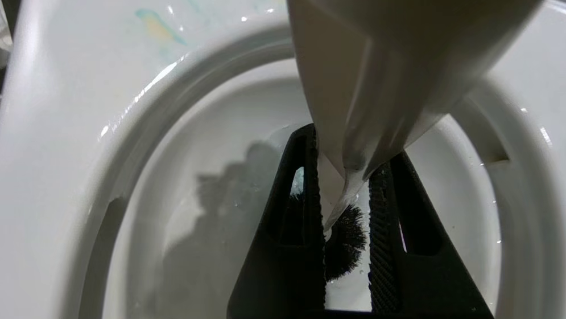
Which one is deeper in the image, the point at <85, 32> or the point at <519, 182>?

point at <519, 182>

What distance separates the point at <490, 159> from the point at <24, 155>, in millimetres? Leave out the unit.

297

What's the z-distance of the point at <152, 21> from the camera, in millimetres? Leave out the unit.

196

How far does the point at <269, 23> lie from the point of view of this shot, in millimetres? Leave out the unit.

204

Depth check: which is nearer the camera, the point at <490, 159> or the point at <24, 155>?

point at <24, 155>

Given 400 millimeters, is the point at <112, 40> nearer the camera than that? Return a boolean.

true

How far do you reckon the point at <519, 182> is from the point at <112, 40>, in millimetres? Leave out the unit.

270

